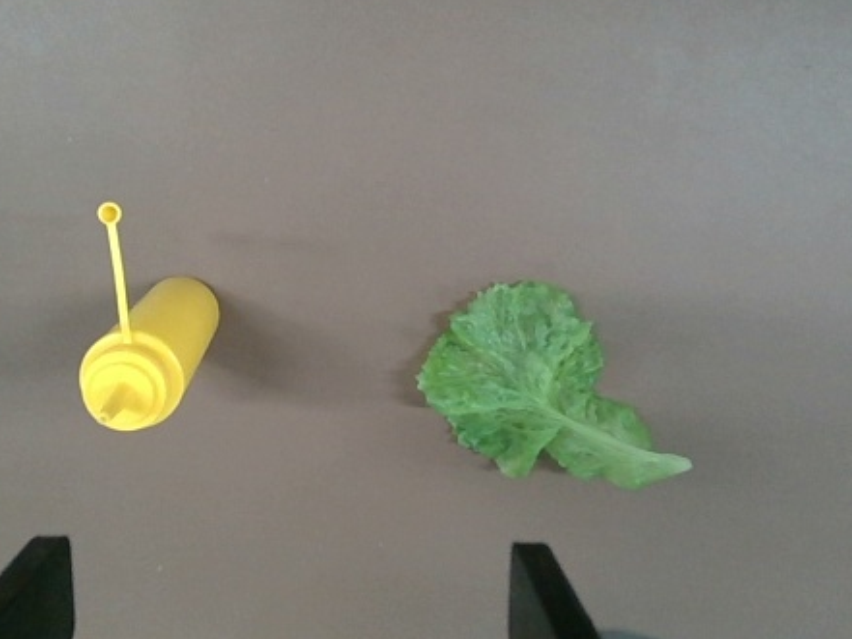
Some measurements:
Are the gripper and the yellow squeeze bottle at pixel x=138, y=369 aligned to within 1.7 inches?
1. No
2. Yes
1
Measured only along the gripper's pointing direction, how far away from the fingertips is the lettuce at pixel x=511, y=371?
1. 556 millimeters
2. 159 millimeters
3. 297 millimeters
3
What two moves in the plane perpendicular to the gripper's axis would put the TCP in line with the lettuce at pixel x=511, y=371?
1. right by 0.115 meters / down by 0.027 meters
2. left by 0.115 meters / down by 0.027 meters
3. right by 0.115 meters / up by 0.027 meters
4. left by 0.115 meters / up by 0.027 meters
1
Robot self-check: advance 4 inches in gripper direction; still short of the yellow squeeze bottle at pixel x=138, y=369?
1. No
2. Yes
2
